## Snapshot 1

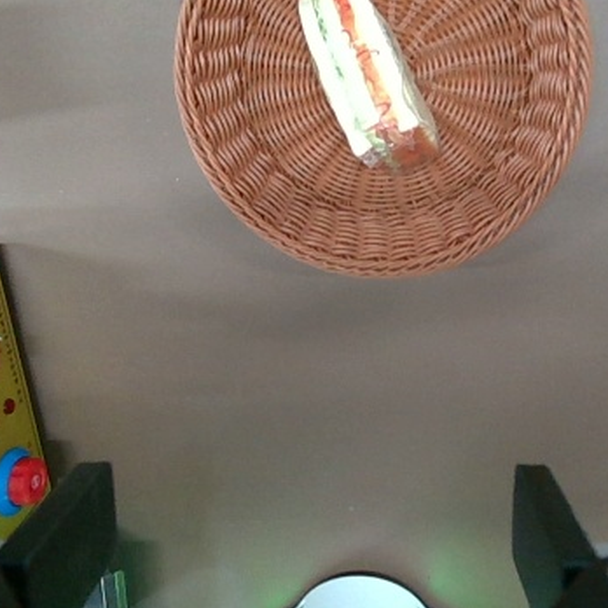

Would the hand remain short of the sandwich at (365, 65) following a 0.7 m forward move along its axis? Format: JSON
{"estimate": false}
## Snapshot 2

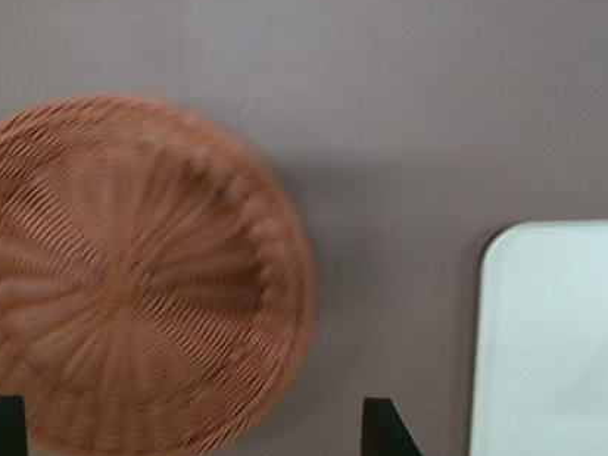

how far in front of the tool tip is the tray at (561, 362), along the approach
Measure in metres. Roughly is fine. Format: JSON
{"estimate_m": 0.30}
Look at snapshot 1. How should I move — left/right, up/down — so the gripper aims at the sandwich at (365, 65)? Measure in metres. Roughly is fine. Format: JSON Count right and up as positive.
{"right_m": 0.01, "up_m": 0.13}
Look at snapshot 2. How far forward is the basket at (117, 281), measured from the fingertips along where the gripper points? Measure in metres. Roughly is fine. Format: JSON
{"estimate_m": 0.30}
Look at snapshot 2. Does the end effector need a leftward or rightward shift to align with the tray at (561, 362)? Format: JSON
{"estimate": "right"}
